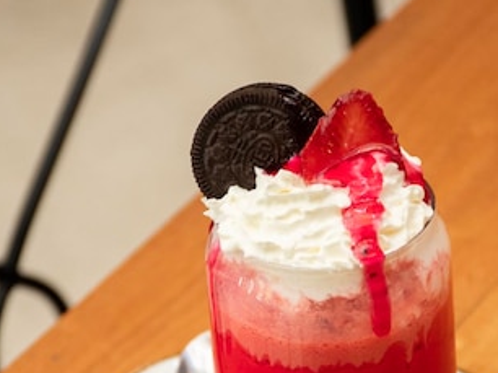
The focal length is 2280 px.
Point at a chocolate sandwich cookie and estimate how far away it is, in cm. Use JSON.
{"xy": [251, 136], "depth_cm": 70.0}
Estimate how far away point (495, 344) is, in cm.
87.2
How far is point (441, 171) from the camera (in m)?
0.965
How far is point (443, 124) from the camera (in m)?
0.991
